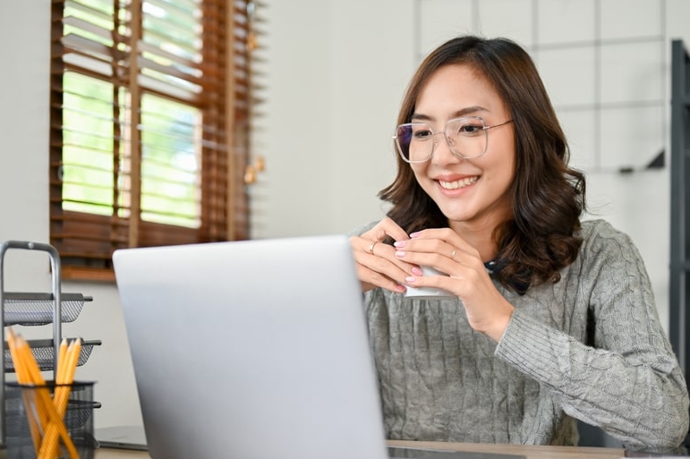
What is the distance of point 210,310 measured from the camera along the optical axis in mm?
944

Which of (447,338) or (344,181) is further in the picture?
(344,181)

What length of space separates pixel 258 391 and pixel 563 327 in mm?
745

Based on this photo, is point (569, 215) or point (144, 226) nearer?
point (569, 215)

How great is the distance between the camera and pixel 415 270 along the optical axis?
1159 mm

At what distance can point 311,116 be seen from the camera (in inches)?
116

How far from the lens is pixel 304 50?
291 centimetres

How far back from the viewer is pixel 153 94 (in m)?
2.23

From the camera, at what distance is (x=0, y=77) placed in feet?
5.08

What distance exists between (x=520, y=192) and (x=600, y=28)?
56.7 inches

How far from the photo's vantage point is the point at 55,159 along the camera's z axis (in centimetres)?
174

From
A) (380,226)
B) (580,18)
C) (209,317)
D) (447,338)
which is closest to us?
(209,317)

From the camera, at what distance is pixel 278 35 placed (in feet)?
9.02

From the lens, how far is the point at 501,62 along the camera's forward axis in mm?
1542

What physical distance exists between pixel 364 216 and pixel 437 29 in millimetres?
640

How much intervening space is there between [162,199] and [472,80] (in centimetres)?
96

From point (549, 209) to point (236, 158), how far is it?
1.22 metres

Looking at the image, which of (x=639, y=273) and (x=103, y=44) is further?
(x=103, y=44)

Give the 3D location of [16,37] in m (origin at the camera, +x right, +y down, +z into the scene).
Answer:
(-0.56, -0.33, 1.60)

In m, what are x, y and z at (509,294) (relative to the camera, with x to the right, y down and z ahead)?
(0.28, 0.11, 1.55)

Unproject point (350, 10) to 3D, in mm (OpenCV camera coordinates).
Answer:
(18, -723, 3073)

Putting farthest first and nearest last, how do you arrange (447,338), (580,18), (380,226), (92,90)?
(580,18) > (92,90) > (447,338) > (380,226)

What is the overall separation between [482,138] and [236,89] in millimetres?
1181
